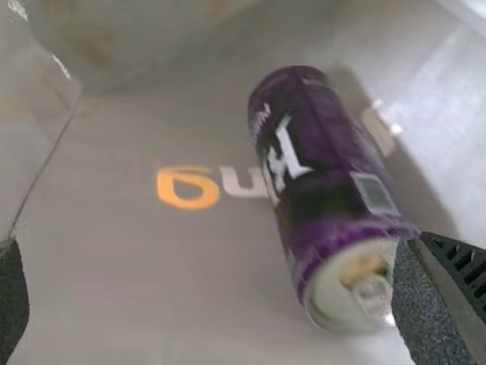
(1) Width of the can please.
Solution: ~2.1 in
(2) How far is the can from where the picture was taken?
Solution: ~8.3 in
